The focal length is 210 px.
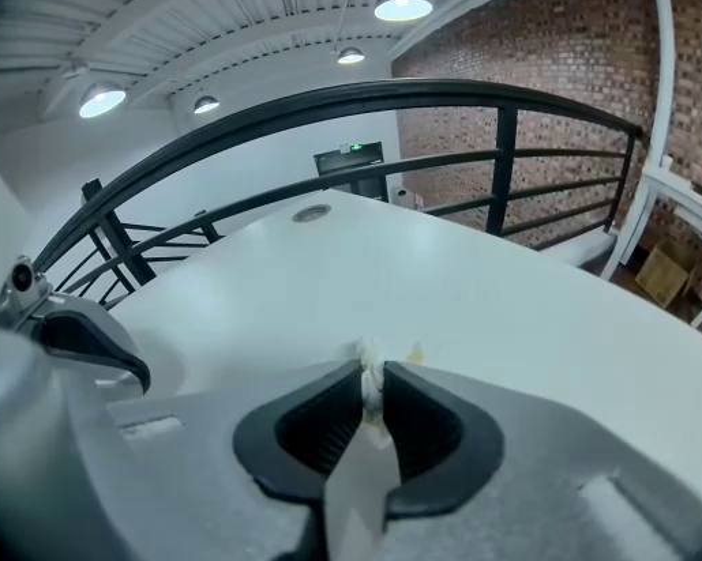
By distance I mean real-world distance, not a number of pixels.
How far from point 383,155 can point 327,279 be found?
6.432m

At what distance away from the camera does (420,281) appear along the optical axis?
169 mm

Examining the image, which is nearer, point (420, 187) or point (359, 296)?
point (359, 296)

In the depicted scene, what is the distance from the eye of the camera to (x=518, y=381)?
91 mm

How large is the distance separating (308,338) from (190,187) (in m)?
6.568

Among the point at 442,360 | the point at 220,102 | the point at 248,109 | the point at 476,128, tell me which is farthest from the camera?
the point at 220,102

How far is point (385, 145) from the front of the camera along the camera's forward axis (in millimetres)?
5178

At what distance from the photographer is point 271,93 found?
3819 mm

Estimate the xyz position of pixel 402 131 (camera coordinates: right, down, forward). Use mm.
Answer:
(1342, -4079, 4701)

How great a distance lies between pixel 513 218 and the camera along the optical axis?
7.305 ft

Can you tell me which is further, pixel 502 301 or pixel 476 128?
pixel 476 128

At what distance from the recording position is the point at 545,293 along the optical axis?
124 millimetres

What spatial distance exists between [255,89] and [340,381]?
20.774ft

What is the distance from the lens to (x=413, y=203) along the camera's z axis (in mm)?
5581

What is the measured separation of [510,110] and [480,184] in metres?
2.879

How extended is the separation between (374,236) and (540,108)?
0.866 m

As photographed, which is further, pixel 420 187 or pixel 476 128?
pixel 420 187

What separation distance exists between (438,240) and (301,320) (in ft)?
0.518

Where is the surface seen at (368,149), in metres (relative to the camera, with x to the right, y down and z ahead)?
(0.448, -3.807, 5.290)

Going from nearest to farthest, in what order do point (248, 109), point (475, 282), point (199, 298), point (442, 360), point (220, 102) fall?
point (442, 360) < point (475, 282) < point (199, 298) < point (248, 109) < point (220, 102)

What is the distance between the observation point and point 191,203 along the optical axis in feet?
15.321

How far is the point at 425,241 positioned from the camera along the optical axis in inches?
8.22

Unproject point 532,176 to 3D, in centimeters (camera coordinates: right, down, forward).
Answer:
(208.1, -119.2, 168.3)
